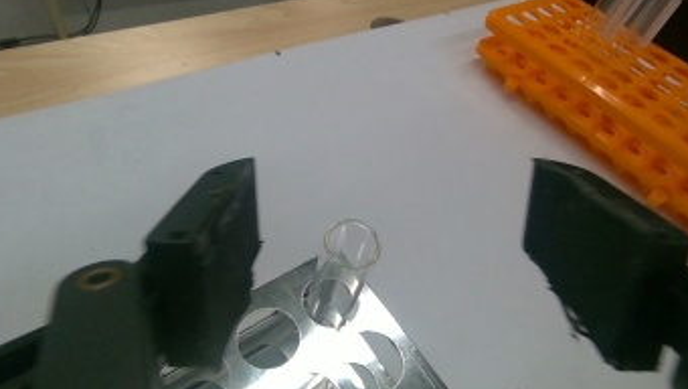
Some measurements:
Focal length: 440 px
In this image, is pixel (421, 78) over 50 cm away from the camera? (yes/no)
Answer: No.
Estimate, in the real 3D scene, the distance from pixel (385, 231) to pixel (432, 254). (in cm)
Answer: 3.0 cm.
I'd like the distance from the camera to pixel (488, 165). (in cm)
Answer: 31.1 cm.
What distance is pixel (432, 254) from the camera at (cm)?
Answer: 25.4 cm.
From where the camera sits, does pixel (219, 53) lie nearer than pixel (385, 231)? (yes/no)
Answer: No.
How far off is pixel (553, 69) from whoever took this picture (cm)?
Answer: 32.8 cm.
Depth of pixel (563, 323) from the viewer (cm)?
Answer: 24.0 cm.
